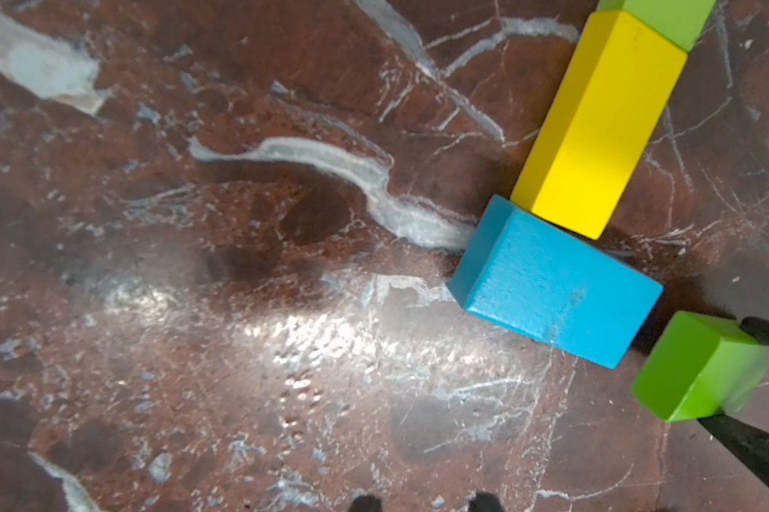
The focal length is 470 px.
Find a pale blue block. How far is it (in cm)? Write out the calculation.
Pixel: (535, 279)
Edge pixels: (527, 335), (579, 239)
Span in pixels = sqrt((579 - 527)^2 + (335 - 239)^2) = 109 px
Physical span ≈ 2.9 cm
Distance = focal length * physical span / span in pixels = 470 * 2.9 / 109 = 12.5 cm
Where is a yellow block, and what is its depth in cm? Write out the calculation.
Pixel: (628, 63)
Edge pixels: (553, 101), (646, 143)
Span in pixels = sqrt((646 - 553)^2 + (143 - 101)^2) = 102 px
Physical span ≈ 2.7 cm
Distance = focal length * physical span / span in pixels = 470 * 2.7 / 102 = 12.4 cm
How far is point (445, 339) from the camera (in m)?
0.145
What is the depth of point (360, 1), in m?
0.107
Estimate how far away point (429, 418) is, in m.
0.153
